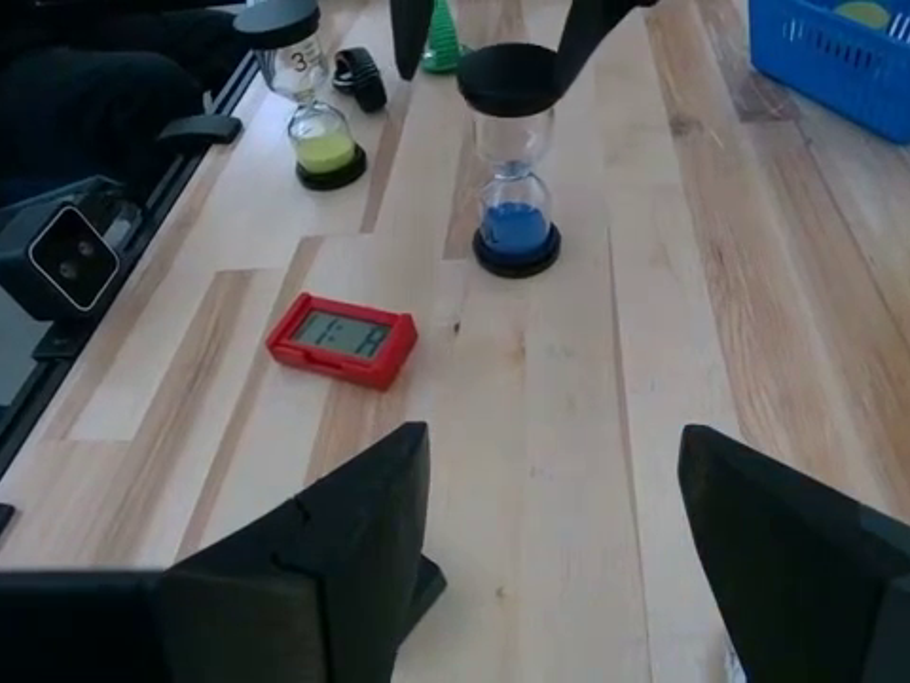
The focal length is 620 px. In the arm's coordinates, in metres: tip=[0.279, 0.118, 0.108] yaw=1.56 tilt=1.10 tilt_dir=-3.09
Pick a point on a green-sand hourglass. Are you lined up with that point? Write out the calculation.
Green-sand hourglass: at (315, 116)
Spot straight below the gripper: (574, 655)
Offset right in the picture ≈ -0.130 m
Offset up in the picture ≈ 0.291 m
Picture right, in the arm's axes = (cos(yaw), sin(yaw)) = (cos(1.56), sin(1.56)) = (0.011, 1.000)
Picture up, in the arm's axes = (-sin(yaw), cos(yaw)) = (-1.000, 0.011)
Move = offset right * picture right + offset up * picture up = -0.130 * (0.011, 1.000) + 0.291 * (-1.000, 0.011) = (-0.292, -0.127) m
New position = tip + move = (0.279, 0.118) + (-0.292, -0.127) = (-0.013, -0.009) m
Length of the move = sqrt((-0.292)^2 + (-0.127)^2) = 0.318 m
Lined up (within 0.02 m)? 0.318 >= 0.02, so no
